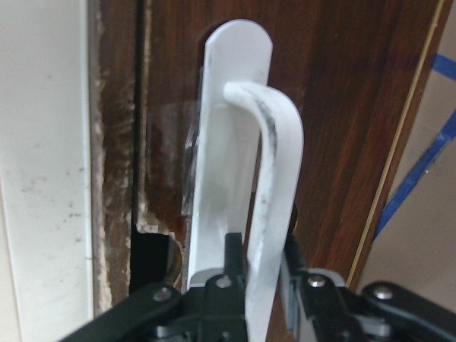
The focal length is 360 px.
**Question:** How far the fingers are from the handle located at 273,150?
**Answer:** about 0.060 meters

